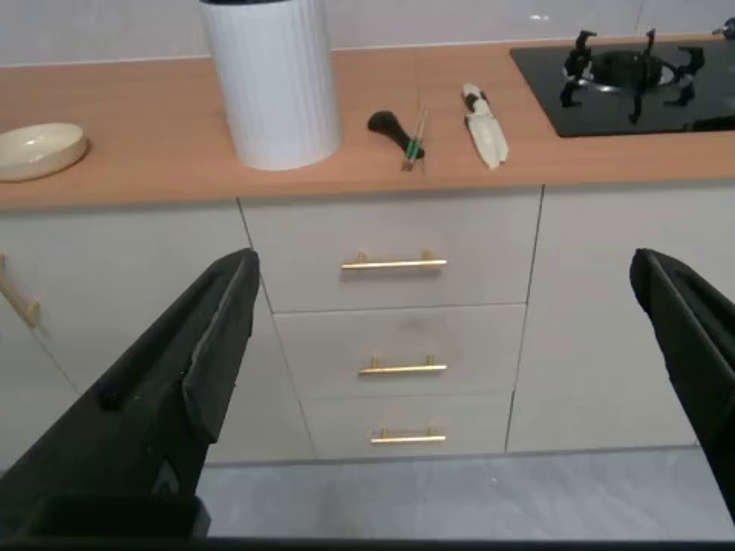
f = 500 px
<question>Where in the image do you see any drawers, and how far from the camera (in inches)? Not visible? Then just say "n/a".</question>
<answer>(394, 230), 26.4 inches</answer>
